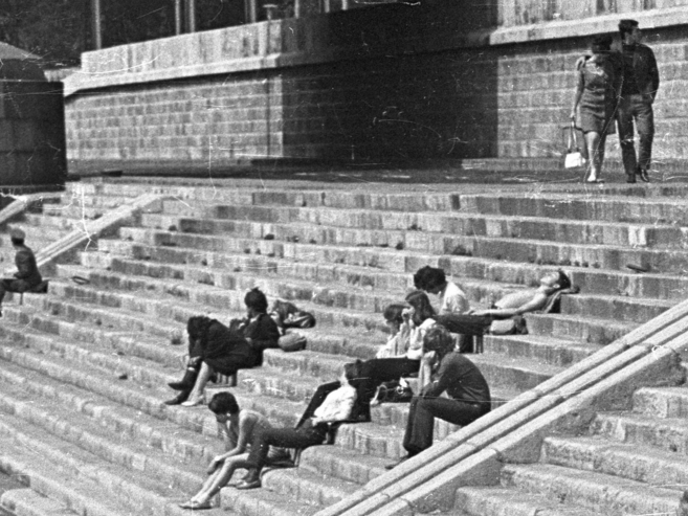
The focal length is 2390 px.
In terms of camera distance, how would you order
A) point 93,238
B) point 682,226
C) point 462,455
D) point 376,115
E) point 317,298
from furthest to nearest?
point 376,115 → point 93,238 → point 317,298 → point 682,226 → point 462,455

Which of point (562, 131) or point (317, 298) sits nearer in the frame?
point (317, 298)

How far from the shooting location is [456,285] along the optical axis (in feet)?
51.5

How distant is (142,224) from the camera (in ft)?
84.3

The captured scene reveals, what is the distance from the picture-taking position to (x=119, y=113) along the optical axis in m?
54.8

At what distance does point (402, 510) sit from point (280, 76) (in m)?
29.9

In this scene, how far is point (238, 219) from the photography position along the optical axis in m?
23.0

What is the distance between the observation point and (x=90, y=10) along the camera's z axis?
67.7 metres

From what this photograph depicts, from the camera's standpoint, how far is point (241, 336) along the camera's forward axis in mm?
17424

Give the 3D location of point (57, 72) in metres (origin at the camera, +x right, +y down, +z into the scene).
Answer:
(-7.24, -4.68, 60.56)

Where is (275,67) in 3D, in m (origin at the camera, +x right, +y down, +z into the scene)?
(-1.19, -3.33, 41.75)

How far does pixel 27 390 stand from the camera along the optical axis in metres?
21.1

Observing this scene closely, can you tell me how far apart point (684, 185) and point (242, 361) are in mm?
3417

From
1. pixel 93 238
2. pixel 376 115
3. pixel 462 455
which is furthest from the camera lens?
pixel 376 115

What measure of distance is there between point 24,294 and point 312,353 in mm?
8147

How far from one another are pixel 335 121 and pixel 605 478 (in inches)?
1073

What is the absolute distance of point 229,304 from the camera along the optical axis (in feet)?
66.7

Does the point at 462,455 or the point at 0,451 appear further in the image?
the point at 0,451

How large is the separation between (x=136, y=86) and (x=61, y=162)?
22034mm

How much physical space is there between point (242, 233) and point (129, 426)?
5.25m

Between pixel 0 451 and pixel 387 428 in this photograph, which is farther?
pixel 0 451

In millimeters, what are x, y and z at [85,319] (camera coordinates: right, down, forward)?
(-2453, 587, 22704)

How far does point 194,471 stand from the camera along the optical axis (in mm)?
15667
